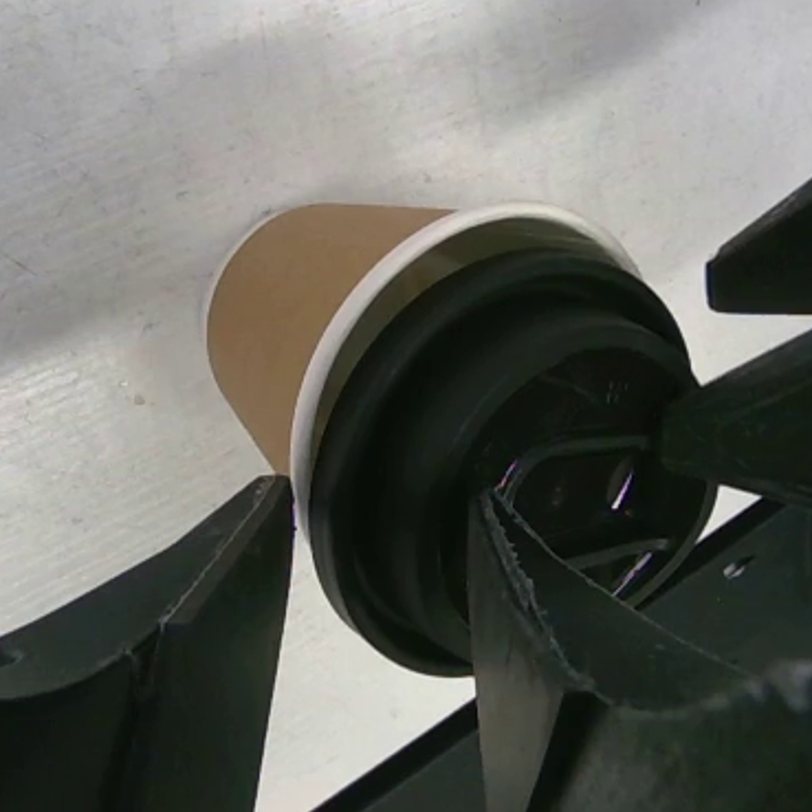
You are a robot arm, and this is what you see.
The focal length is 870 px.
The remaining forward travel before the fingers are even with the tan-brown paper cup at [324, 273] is 4.9 cm.
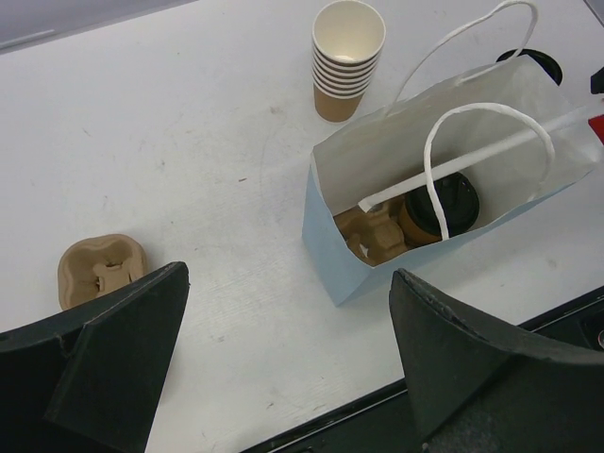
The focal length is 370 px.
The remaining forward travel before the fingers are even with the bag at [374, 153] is 21.6 cm.
